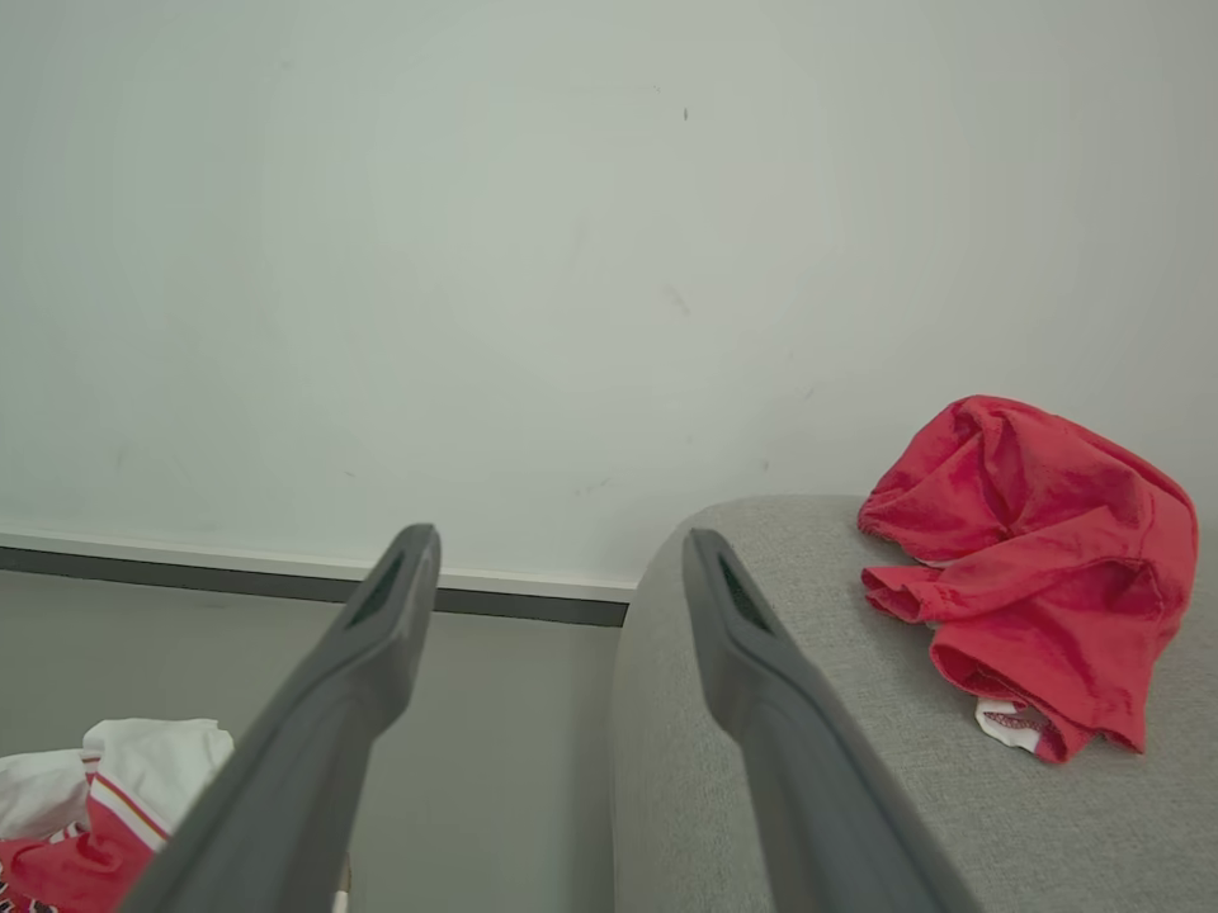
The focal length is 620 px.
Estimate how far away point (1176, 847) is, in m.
0.207
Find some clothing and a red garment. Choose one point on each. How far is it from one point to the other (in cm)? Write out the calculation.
Clothing: pixel (37, 870), depth ≈ 35.9 cm
Red garment: pixel (1046, 521), depth ≈ 30.5 cm
Gap in the image plane ≈ 60.8 cm
Depth gap = 35.9 − 30.5 = 5.4 cm
Straight-line distance = √(gap in the image plane² + depth gap²) = √(60.8² + 5.4²) = 61.0 cm
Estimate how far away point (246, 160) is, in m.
0.575
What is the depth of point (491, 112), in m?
0.548
